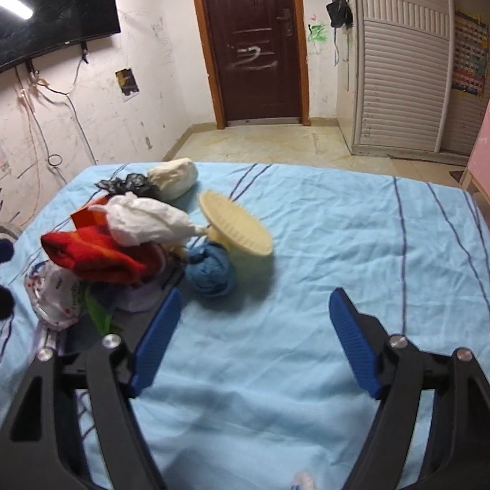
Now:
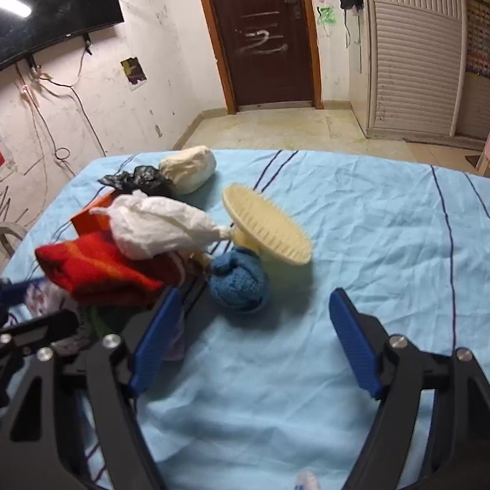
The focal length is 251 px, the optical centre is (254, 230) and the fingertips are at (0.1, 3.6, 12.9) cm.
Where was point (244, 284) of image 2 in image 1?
[213, 269]
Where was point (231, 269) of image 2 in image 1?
[203, 258]
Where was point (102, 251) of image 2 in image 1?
[98, 239]
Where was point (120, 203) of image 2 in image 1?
[115, 202]
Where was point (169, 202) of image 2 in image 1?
[155, 203]
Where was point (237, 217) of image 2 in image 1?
[212, 220]
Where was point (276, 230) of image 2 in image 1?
[245, 230]
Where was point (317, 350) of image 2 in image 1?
[274, 328]
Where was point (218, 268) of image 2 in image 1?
[192, 257]
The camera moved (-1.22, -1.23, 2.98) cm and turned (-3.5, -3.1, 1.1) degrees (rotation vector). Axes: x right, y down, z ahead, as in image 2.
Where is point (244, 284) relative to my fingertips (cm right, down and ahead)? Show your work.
Match in image 1: (213, 269)
Lens distortion: small
Without the rotation = (213, 269) rotated by (3.5, 3.1, -1.1) degrees = (228, 254)
Parallax in y = 254 − 284 = -30 px
Pixels from centre = 254 − 230 = 24 px
Depth = (focal length × move down − pixels from centre × move ahead) / parallax = (251 × (-1.23) − 24 × 2.98) / (-30) = (-308.73 − 71.52) / (-30) = -380.25 / (-30) = 12.7 cm
Right of the camera = (x − centre x) × depth / focal length = (244 − 254) × 12.7 / 251 = -0.5 cm
Down from the camera = (y − centre y) × depth / focal length = (284 − 230) × 12.7 / 251 = 2.7 cm
From the fingertips = (right, down, depth) − fingertips = (-0.5, 2.7, 12.7) − (0.1, 3.6, 12.9) = (-0.6, -0.9, -0.2) cm
Between the fingers? yes
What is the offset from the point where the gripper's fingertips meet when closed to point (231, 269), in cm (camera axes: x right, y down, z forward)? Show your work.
Match in image 1: (203, 258)
Lens distortion: small
Without the rotation = (203, 258) rotated by (3.5, 3.1, -1.1) degrees = (218, 243)
Parallax in y = 243 − 269 = -26 px
Pixels from centre = 243 − 230 = 13 px
Depth = (focal length × move down − pixels from centre × move ahead) / parallax = (251 × (-1.23) − 13 × 2.98) / (-26) = (-308.73 − 38.74) / (-26) = -347.47 / (-26) = 13.4 cm
Right of the camera = (x − centre x) × depth / focal length = (231 − 254) × 13.4 / 251 = -1.2 cm
Down from the camera = (y − centre y) × depth / focal length = (269 − 230) × 13.4 / 251 = 2.1 cm
From the fingertips = (right, down, depth) − fingertips = (-1.2, 2.1, 13.4) − (0.1, 3.6, 12.9) = (-1.3, -1.5, 0.5) cm
Between the fingers? maybe
